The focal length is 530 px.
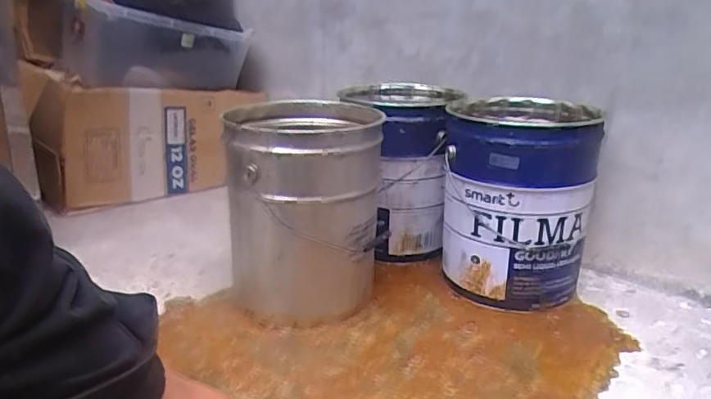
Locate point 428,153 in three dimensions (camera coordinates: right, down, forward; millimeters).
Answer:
(151, -95, 1091)

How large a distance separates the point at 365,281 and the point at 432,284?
0.16 metres

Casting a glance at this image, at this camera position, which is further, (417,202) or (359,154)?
(417,202)

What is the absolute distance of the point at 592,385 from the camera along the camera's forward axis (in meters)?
0.79

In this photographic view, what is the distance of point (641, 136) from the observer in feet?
3.08

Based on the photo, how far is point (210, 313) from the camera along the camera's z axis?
972 mm

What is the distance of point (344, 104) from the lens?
3.465ft

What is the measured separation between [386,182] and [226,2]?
0.85 meters

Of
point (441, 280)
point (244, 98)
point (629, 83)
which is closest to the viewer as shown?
point (629, 83)

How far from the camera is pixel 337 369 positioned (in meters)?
0.83

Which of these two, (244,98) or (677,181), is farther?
(244,98)

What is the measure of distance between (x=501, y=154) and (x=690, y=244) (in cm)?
41.4

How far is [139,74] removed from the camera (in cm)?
138.5

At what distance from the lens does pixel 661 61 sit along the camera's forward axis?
0.88m

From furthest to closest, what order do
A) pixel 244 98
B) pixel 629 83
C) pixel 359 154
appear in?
pixel 244 98 > pixel 629 83 > pixel 359 154

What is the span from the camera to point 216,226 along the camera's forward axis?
1256 millimetres

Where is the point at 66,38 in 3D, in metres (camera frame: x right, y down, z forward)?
(-0.771, -0.432, 1.414)

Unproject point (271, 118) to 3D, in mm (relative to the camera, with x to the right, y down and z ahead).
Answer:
(-158, -153, 995)

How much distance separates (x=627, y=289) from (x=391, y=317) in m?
0.47

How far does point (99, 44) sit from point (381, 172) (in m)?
0.83

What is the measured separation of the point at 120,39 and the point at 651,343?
1.35 meters

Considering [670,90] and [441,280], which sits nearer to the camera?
[670,90]

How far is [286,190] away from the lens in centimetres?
85.4
